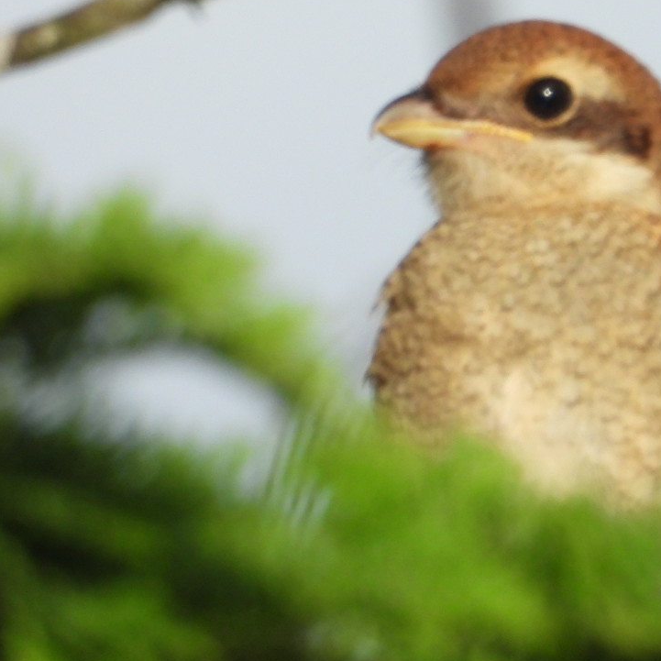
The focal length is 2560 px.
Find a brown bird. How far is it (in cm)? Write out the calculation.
Location: (567, 276)
Opposite edges: (479, 34), (649, 498)
Size in pixels = sqrt((649 - 479)**2 + (498 - 34)**2) = 494 px
Physical size ~ 6.3 cm
Distance = focal length * physical size / size in pixels = 2560 * 6.3 / 494 = 32.6 cm
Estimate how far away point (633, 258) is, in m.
0.329
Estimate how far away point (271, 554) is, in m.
0.182
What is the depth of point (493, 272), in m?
0.324
